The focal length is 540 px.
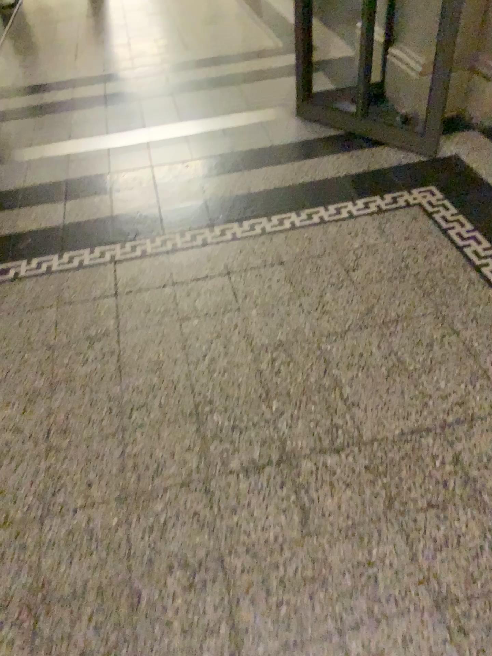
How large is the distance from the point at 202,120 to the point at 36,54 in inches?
80.9

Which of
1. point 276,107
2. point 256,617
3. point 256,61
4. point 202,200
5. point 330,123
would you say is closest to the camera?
point 256,617

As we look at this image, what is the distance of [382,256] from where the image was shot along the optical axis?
194cm

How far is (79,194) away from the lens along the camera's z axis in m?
2.46

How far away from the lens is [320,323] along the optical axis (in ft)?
5.60

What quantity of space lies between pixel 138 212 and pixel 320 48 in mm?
2133

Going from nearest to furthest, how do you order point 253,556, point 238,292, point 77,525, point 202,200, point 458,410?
point 253,556 < point 77,525 < point 458,410 < point 238,292 < point 202,200

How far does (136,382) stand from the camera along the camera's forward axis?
5.23ft

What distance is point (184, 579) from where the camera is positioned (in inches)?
45.7

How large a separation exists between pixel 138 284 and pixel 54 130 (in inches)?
63.3

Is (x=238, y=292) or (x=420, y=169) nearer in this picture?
(x=238, y=292)

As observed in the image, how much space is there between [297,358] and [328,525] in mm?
519

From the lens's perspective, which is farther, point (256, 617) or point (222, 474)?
point (222, 474)

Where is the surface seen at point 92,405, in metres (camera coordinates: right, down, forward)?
(-0.43, 0.24, 1.54)

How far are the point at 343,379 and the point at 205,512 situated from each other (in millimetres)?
536

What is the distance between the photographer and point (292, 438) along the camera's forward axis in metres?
1.41

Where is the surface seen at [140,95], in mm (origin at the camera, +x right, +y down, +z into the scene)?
(-640, -1393, 3352)

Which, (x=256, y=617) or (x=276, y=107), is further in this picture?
(x=276, y=107)

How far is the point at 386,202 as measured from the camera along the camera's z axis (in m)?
2.21

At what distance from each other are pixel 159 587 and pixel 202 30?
4125 mm

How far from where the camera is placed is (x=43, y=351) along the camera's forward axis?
5.64ft

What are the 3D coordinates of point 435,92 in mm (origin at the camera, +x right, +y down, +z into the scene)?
(876, -1050, 2498)

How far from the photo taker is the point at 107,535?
4.09 ft
